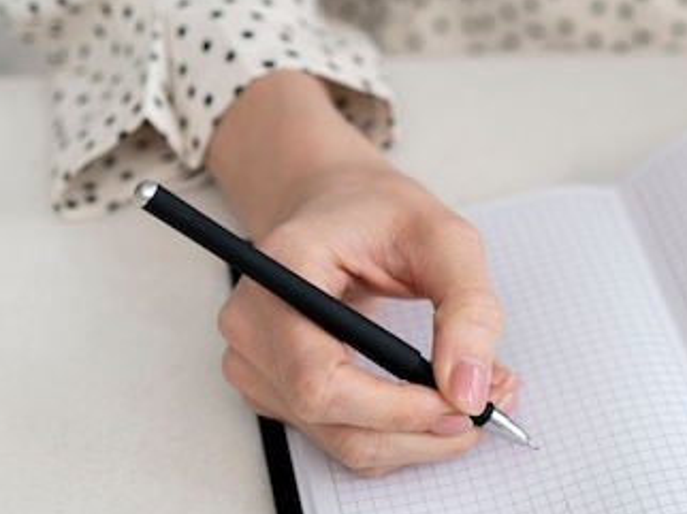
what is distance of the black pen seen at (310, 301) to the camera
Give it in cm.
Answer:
Around 67.3 cm.
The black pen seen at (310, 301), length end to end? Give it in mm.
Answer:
Around 139 mm.
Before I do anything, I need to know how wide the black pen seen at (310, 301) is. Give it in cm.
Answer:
Around 0.8 cm.
